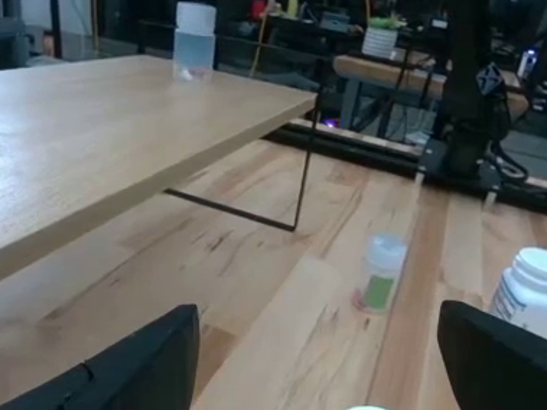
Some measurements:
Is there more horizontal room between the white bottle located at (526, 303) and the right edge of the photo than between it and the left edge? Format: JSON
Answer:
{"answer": "no"}
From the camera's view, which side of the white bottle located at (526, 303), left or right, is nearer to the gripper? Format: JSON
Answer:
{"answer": "left"}
